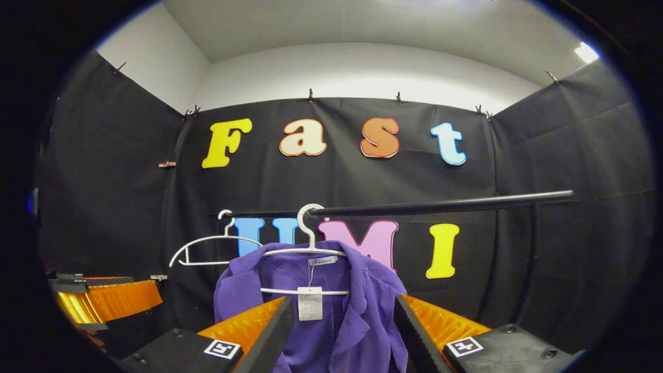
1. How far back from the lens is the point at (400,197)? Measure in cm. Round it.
approx. 89cm
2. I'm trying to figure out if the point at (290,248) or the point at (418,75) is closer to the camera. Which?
the point at (290,248)
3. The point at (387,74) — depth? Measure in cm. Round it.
approx. 156cm
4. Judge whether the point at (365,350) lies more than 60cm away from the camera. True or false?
false
